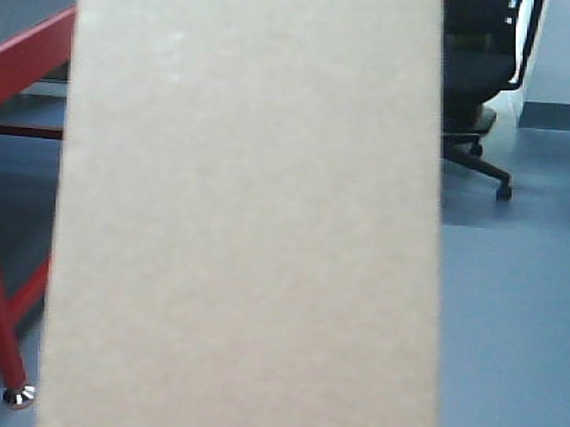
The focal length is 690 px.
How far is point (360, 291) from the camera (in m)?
0.090
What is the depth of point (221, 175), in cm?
9.2
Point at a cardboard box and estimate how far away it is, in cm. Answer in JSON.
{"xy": [246, 349], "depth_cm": 8.9}
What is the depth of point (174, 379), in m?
0.089
